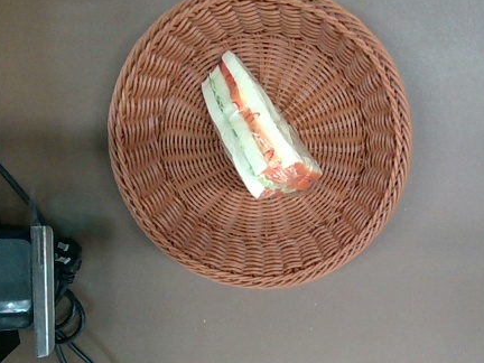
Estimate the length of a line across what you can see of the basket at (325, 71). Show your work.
Actual size ≈ 28.9 cm
Opposite edges: (109, 134), (410, 134)
Size in pixels = 410 − 109 = 301 px
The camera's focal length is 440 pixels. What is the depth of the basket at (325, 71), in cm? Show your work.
Distance from the camera = focal length × actual size ÷ size in pixels = 440 × 28.9 ÷ 301 = 42.2 cm
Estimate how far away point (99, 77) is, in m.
0.456
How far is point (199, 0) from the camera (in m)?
0.379
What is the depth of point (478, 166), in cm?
47.8
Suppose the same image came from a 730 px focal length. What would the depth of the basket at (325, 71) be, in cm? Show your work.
Distance from the camera = focal length × actual size ÷ size in pixels = 730 × 28.9 ÷ 301 = 70.1 cm
